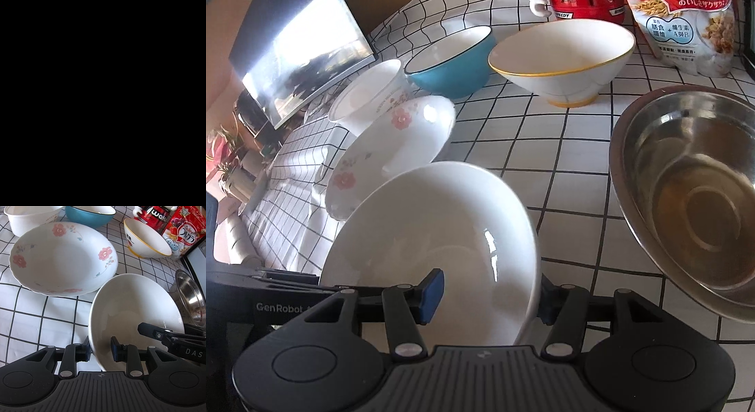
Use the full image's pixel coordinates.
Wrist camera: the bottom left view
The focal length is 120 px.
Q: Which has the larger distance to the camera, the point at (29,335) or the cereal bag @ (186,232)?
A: the cereal bag @ (186,232)
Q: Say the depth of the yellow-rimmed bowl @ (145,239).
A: 29.8 cm
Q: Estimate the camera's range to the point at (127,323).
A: 18.1 cm
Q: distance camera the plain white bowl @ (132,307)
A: 18.7 cm
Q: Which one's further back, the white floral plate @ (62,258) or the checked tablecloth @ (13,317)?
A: the white floral plate
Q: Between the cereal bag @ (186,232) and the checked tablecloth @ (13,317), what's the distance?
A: 54.1 cm
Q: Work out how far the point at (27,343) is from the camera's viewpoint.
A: 13.4 cm
